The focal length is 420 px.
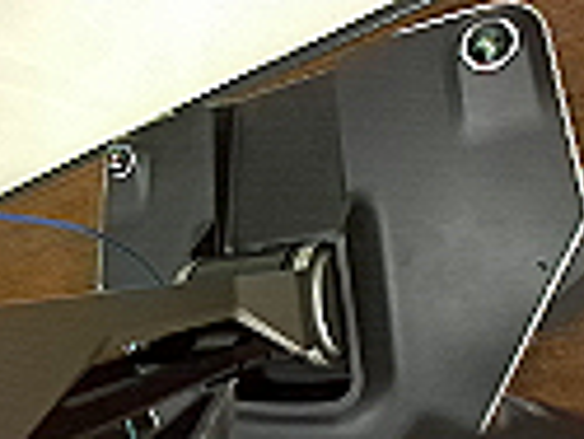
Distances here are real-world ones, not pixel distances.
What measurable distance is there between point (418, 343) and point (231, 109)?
0.42m

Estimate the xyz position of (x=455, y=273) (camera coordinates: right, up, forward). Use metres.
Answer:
(0.160, -0.053, 0.405)

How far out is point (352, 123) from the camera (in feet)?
1.58

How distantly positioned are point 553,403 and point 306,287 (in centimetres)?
46.9

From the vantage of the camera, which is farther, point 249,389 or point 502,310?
point 249,389

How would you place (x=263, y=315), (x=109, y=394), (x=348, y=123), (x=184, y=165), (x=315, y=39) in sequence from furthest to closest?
(x=315, y=39) → (x=184, y=165) → (x=348, y=123) → (x=263, y=315) → (x=109, y=394)

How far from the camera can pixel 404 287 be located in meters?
0.42

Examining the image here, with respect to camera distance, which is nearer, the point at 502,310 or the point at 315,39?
the point at 502,310

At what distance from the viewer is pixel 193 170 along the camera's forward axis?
0.60m

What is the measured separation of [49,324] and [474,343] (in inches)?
13.56

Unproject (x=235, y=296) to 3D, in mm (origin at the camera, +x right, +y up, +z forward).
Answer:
(-43, -60, 330)

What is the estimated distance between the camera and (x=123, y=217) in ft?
2.15

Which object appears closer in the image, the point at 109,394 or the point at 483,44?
the point at 109,394

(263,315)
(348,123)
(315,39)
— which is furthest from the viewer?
(315,39)

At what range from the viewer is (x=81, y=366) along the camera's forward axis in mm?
207

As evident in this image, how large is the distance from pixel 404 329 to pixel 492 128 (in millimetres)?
220

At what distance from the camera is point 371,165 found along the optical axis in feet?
1.52

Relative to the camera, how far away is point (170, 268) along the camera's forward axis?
0.59 m

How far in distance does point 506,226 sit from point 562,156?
81mm

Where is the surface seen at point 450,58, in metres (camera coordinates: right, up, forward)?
(0.169, 0.172, 0.441)

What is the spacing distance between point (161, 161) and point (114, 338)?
0.45 metres

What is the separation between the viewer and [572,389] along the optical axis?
57.3cm

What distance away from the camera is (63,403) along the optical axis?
214 mm
